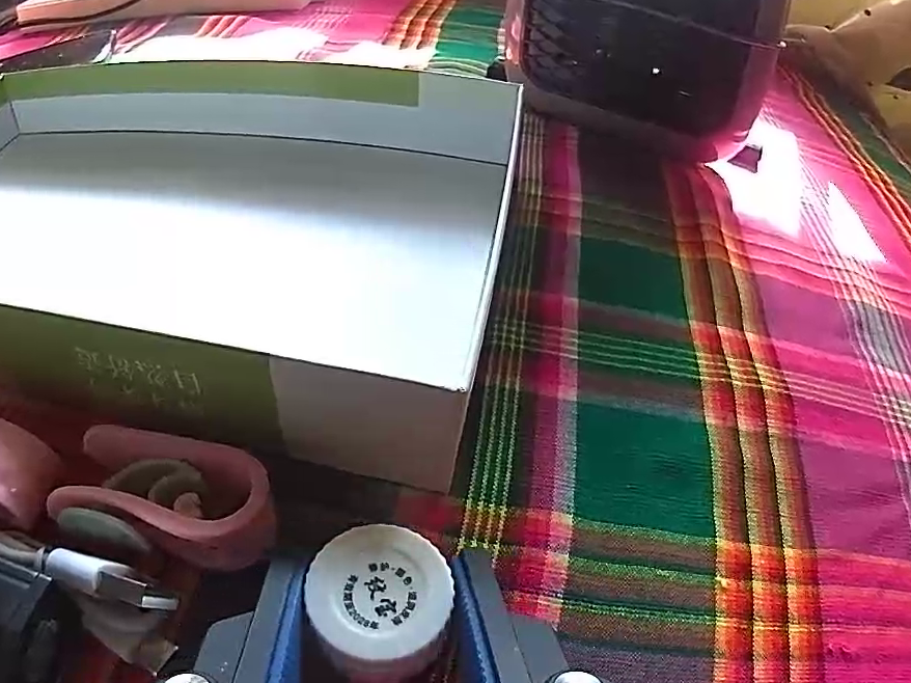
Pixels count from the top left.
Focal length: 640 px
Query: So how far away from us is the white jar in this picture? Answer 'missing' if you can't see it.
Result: approximately 10.7 cm
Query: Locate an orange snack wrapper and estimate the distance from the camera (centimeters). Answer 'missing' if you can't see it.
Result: missing
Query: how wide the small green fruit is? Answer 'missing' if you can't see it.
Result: missing
